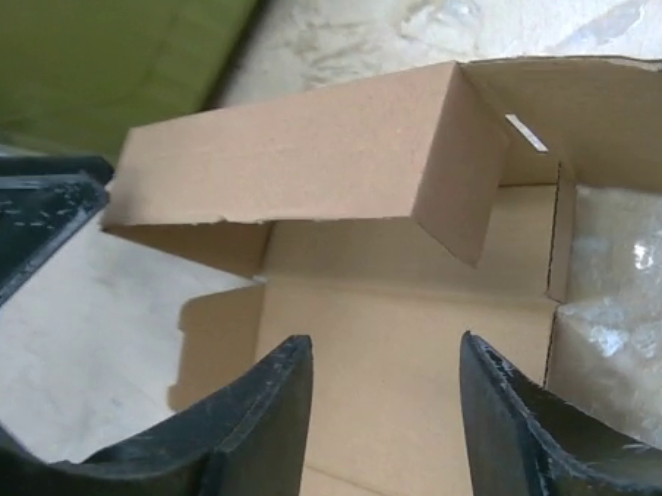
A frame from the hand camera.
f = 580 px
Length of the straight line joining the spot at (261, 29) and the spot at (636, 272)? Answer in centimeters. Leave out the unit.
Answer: 27.8
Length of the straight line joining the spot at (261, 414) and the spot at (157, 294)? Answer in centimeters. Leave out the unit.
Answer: 33.5
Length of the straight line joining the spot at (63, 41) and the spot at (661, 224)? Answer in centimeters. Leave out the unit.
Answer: 28.8
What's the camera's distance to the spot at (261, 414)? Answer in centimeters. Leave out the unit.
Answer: 9.2
